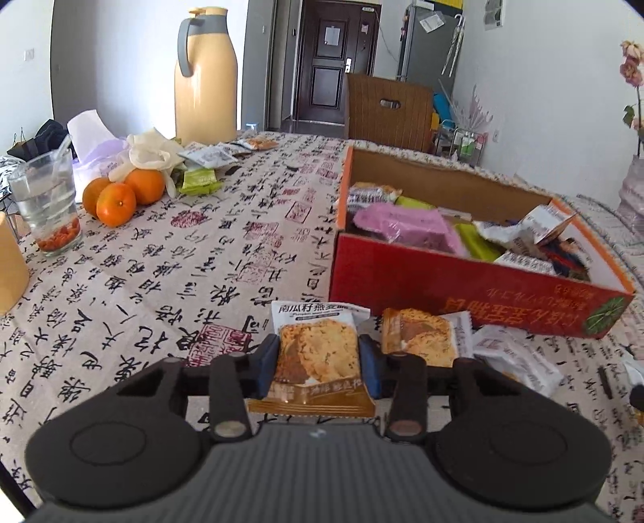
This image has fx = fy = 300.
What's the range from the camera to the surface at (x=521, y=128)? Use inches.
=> roughly 52.1 inches
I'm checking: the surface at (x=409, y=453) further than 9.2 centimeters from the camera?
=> nope
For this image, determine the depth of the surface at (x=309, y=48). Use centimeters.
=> roughly 375.1 centimeters
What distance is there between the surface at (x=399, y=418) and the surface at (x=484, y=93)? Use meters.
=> roughly 2.540 meters
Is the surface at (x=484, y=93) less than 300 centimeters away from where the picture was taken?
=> yep
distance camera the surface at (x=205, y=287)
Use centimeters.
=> roughly 24.1 centimeters
